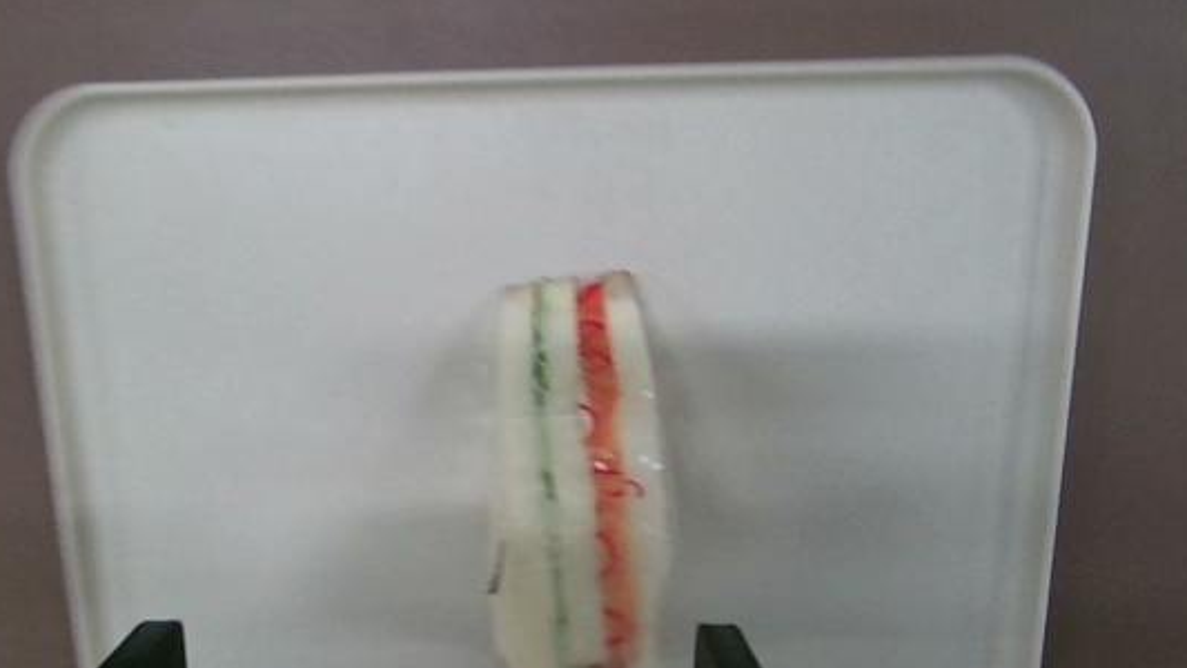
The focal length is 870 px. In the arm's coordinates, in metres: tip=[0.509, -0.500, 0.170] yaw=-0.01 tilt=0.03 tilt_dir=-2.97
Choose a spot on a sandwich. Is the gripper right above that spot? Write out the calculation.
Sandwich: pixel (573, 504)
Spot straight below the gripper: (490, 422)
Error right in the picture ~ 0.028 m
Error up in the picture ~ -0.004 m
Picture right, in the arm's axes = (cos(yaw), sin(yaw)) = (cos(-0.01), sin(-0.01)) = (1.000, -0.010)
Picture up, in the arm's axes = (-sin(yaw), cos(yaw)) = (0.010, 1.000)
Move = error right * picture right + error up * picture up = 0.028 * (1.000, -0.010) + (-0.004) * (0.010, 1.000) = (0.028, -0.004) m
New position = tip + move = (0.509, -0.500) + (0.028, -0.004) = (0.537, -0.504) m
Length of the move = sqrt(0.028**2 + (-0.004)**2) = 0.028 m
Lined up (within 0.02 m)? 0.028 >= 0.02, so no
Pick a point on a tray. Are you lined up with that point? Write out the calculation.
Tray: pixel (239, 370)
Spot straight below the gripper: (490, 422)
Error right in the picture ~ -0.094 m
Error up in the picture ~ 0.021 m
Picture right, in the arm's axes = (cos(yaw), sin(yaw)) = (cos(-0.01), sin(-0.01)) = (1.000, -0.010)
Picture up, in the arm's axes = (-sin(yaw), cos(yaw)) = (0.010, 1.000)
Move = error right * picture right + error up * picture up = -0.094 * (1.000, -0.010) + 0.021 * (0.010, 1.000) = (-0.094, 0.022) m
New position = tip + move = (0.509, -0.500) + (-0.094, 0.022) = (0.415, -0.478) m
Length of the move = sqrt((-0.094)**2 + 0.022**2) = 0.097 m
Lined up (within 0.02 m)? 0.097 >= 0.02, so no
